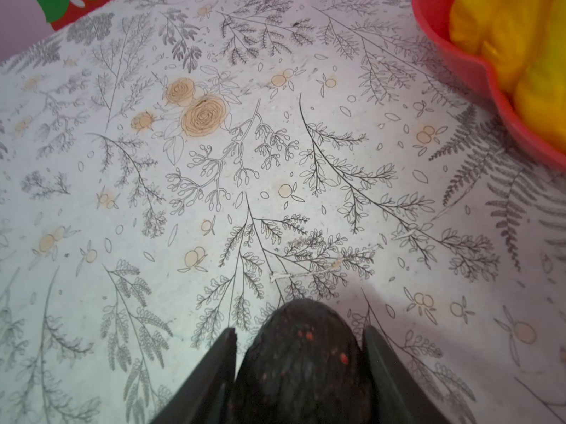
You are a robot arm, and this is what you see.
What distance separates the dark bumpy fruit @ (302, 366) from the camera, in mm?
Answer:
71 millimetres
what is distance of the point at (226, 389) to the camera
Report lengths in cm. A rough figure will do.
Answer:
9 centimetres
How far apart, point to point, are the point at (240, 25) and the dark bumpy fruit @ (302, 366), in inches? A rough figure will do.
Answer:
10 inches
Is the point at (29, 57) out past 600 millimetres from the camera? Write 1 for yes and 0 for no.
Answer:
0
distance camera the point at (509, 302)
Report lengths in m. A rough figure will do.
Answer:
0.11 metres
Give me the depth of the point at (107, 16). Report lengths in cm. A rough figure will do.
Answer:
29 centimetres
